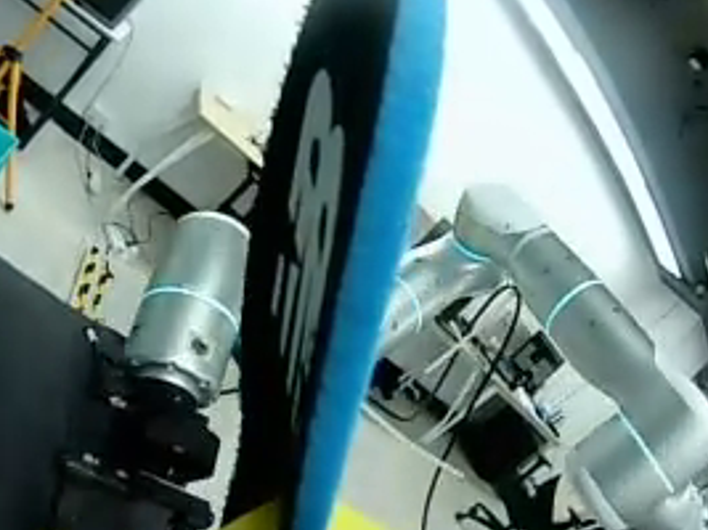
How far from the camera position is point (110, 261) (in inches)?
96.48

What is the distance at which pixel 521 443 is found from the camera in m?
4.738

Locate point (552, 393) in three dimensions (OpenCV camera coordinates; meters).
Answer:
(1.939, 1.203, 5.061)

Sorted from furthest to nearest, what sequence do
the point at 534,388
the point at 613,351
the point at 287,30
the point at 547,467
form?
1. the point at 534,388
2. the point at 547,467
3. the point at 287,30
4. the point at 613,351

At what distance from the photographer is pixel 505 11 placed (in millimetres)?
3354

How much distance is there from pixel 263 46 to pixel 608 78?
7.128ft

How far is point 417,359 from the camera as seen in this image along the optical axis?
177.00 inches

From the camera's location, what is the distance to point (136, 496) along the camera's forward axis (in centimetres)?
39.3

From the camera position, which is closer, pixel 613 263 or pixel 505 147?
pixel 505 147

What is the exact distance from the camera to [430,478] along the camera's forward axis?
150.58 inches

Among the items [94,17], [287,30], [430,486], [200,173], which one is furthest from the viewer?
[430,486]

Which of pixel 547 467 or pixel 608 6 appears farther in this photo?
pixel 547 467

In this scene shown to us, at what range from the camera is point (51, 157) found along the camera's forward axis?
2.692m

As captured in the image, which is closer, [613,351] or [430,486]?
[613,351]

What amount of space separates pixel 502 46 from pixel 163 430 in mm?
3640

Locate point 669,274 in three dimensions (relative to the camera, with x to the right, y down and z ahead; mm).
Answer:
(3076, 41, 4817)

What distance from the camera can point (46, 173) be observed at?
2.515m

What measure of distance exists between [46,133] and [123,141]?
48.8 centimetres

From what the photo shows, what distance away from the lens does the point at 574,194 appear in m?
4.198

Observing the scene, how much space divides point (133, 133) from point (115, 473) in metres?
3.125

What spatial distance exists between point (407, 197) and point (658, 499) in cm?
62.4

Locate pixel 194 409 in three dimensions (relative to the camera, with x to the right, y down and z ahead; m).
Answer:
(-0.132, 0.121, 0.444)

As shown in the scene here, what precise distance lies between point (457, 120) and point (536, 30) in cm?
87.8
